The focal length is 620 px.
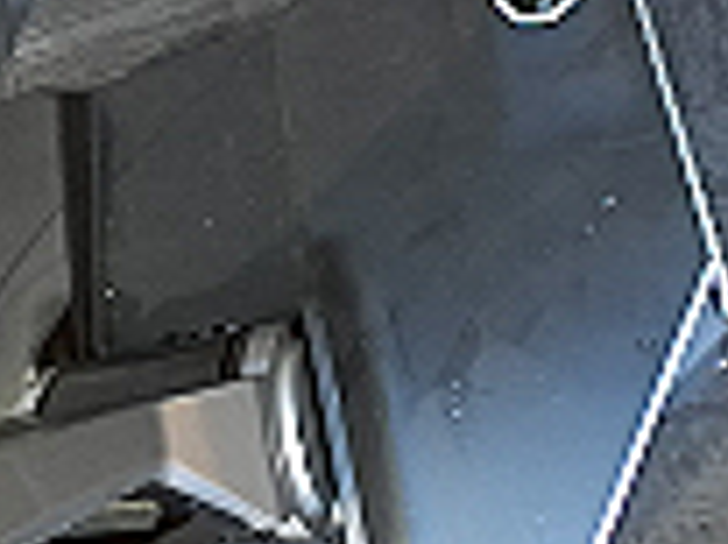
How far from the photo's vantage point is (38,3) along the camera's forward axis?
1.648 ft

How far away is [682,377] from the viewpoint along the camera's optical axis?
1.367ft

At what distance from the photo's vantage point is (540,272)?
0.393 meters

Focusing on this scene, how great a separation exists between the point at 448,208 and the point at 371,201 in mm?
52

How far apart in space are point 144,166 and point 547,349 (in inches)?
12.95

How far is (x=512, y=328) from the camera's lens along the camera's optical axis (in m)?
0.390

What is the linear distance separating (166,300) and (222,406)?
20.3 centimetres

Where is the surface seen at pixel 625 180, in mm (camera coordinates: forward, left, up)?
(393, -152, 54)

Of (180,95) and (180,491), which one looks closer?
(180,491)

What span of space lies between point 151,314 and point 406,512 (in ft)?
0.773

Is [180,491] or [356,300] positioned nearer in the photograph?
[180,491]

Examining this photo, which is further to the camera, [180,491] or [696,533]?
[696,533]

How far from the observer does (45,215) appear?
466 millimetres

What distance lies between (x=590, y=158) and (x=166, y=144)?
0.304 meters

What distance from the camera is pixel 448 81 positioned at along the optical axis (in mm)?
427

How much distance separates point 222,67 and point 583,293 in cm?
31.0

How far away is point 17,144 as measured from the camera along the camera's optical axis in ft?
1.558

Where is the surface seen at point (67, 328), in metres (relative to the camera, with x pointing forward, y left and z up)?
(0.452, 0.231, -0.044)

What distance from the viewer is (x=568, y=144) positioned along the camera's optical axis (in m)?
0.404

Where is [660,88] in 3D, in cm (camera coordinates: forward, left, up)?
(39.8, -17.2, 10.8)

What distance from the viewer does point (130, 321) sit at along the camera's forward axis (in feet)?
1.516
